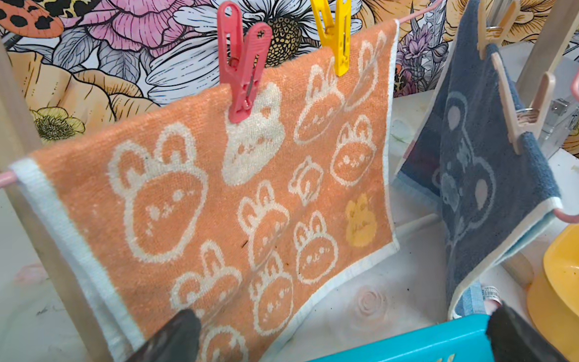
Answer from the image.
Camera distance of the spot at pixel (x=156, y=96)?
Close to 47.5 cm.
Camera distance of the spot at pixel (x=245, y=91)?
Close to 17.4 cm.
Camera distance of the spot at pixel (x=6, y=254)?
Close to 38.3 cm.
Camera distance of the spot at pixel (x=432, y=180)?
Close to 44.0 cm.
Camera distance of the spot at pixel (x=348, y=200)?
Close to 33.3 cm.
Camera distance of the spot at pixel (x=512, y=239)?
Close to 20.6 cm.
